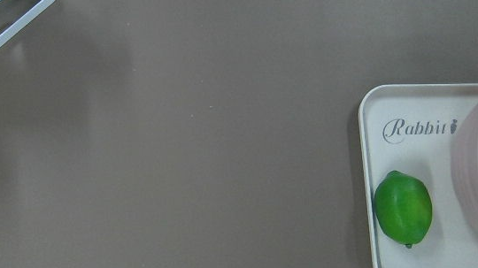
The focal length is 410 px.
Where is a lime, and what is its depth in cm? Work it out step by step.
Location: (403, 206)
Edge pixels: (389, 237), (416, 178)
Apparent size = sqrt((416 - 389)**2 + (237 - 178)**2) = 65 px
Real size ~ 6.2 cm
Depth = focal length * real size / apparent size = 410 * 6.2 / 65 = 39.1 cm
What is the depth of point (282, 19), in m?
0.460
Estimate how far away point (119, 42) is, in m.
0.439
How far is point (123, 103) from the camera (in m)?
0.428
